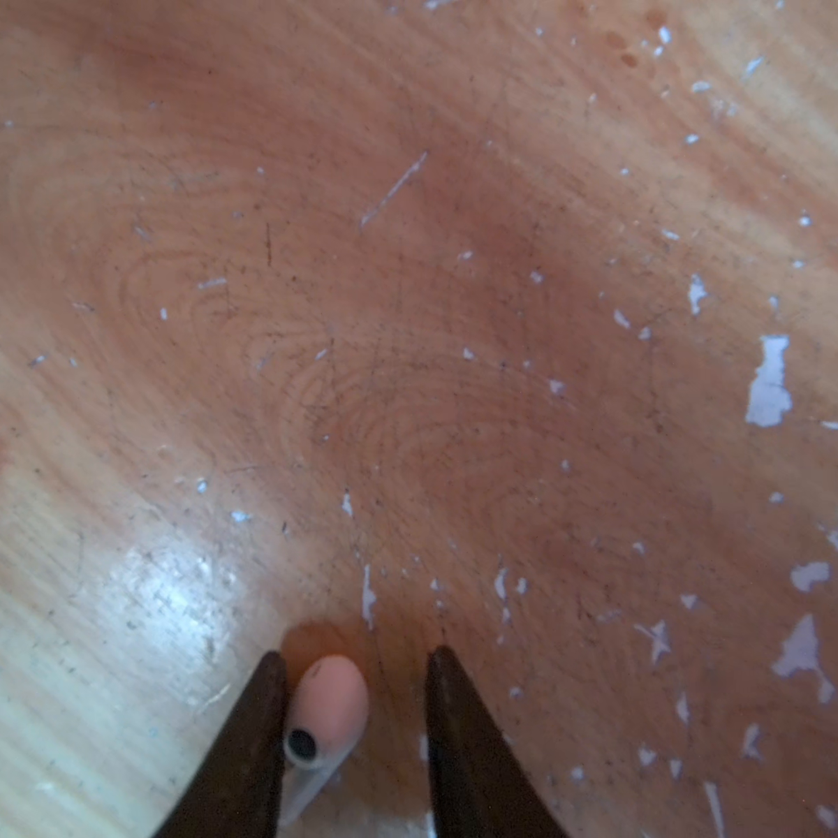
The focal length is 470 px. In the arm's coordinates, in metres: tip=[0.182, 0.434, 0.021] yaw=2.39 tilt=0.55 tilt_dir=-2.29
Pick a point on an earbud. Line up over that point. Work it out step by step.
Earbud: pixel (331, 705)
Spot straight below the gripper: (354, 670)
Gap right in the image ~ -0.004 m
Gap up in the image ~ -0.004 m
Image right, in the arm's axes = (cos(yaw), sin(yaw)) = (cos(2.39), sin(2.39)) = (-0.731, 0.683)
Image up, in the arm's axes = (-sin(yaw), cos(yaw)) = (-0.683, -0.731)
Move = gap right * image right + gap up * image up = -0.004 * (-0.731, 0.683) + (-0.004) * (-0.683, -0.731) = (0.006, 0.000) m
New position = tip + move = (0.182, 0.434) + (0.006, 0.000) = (0.188, 0.434) m
Length of the move = sqrt(0.006**2 + 0.000**2) = 0.006 m
Lined up before the move (within 0.02 m)? 0.006 < 0.02, so yes
